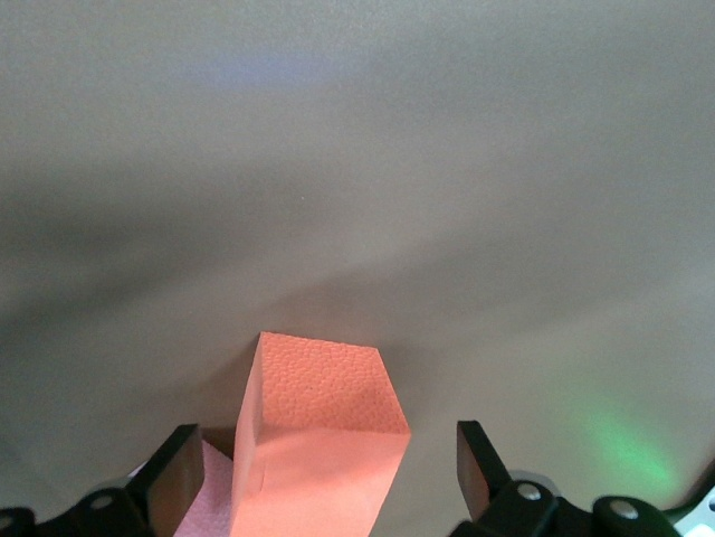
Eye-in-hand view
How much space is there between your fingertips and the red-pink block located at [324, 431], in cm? 0.8
